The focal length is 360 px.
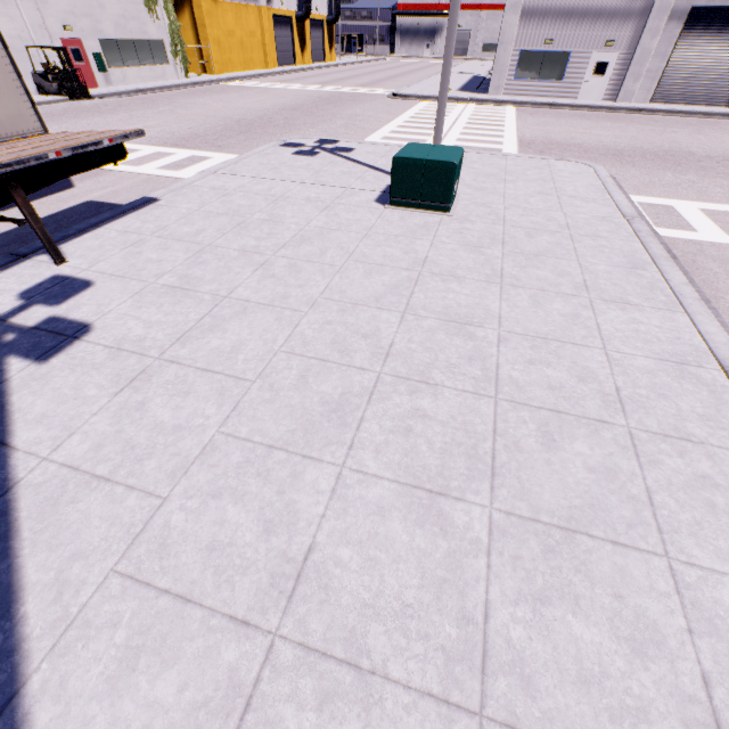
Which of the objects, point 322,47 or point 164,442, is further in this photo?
point 322,47

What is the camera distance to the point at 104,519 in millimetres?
2791

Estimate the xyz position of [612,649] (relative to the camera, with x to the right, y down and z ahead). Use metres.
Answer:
(1.52, 1.75, 2.24)

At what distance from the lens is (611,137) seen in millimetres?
15992

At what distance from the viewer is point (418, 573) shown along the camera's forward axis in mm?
2539

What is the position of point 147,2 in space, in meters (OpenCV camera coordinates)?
(-15.12, -25.19, 25.39)

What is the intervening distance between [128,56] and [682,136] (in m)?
33.7

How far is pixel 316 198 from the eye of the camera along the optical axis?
841 centimetres

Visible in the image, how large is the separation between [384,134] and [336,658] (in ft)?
57.4

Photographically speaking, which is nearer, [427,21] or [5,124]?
[5,124]

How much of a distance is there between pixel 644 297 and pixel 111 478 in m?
6.93

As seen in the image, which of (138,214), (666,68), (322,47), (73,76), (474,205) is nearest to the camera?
(138,214)

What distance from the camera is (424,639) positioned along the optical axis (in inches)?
89.0

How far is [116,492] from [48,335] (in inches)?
109

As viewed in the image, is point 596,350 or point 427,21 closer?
point 596,350

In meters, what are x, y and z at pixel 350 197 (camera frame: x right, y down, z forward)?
(-0.33, -3.90, 8.52)

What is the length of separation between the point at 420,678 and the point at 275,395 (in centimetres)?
256

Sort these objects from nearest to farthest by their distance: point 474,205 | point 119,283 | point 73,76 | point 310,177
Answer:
point 119,283, point 474,205, point 310,177, point 73,76

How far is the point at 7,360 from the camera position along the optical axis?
4.11m

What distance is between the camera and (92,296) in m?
5.13

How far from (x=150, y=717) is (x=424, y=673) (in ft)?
5.00

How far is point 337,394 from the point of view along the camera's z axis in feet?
12.5

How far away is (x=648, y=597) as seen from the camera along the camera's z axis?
96.7 inches
